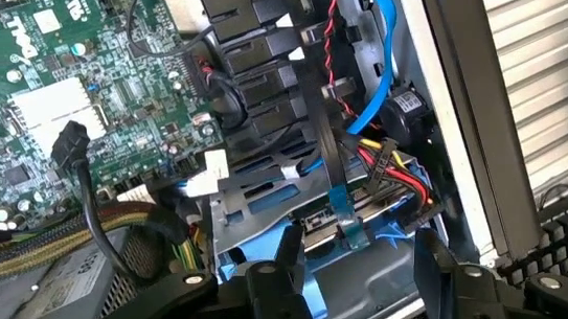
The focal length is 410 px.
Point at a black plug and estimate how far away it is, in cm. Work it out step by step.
Pixel: (70, 147)
Edge pixels: (60, 167), (84, 127)
Span in pixels = sqrt((84 - 60)^2 + (167 - 127)^2) = 47 px
Real span ≈ 2.6 cm
Depth = focal length * real span / span in pixels = 410 * 2.6 / 47 = 22.7 cm
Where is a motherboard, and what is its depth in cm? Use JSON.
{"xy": [68, 64], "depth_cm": 27.8}
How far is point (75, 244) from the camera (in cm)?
22.3
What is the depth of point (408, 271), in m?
0.247
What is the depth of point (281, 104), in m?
0.253
